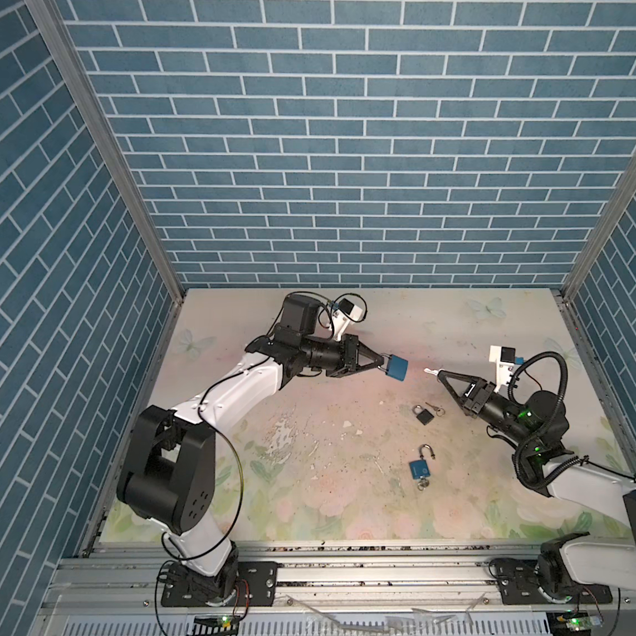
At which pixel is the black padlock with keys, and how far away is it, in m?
(425, 415), 0.976 m
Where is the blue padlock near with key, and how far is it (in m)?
(419, 469), 0.883 m
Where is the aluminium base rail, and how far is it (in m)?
(334, 600), 0.746 m
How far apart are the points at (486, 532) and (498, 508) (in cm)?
5.8
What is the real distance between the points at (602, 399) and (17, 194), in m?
1.303
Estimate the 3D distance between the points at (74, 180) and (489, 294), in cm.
107.5
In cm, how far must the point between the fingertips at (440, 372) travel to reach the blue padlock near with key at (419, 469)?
23.4
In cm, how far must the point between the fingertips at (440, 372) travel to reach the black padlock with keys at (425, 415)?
21.5
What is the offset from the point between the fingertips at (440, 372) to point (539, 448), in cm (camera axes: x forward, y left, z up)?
-11.7, -14.2, -11.2
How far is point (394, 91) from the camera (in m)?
0.836
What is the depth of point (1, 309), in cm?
64.5
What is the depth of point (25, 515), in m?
0.697
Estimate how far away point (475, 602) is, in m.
0.742
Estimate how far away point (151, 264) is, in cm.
114.0
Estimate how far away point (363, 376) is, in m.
1.056
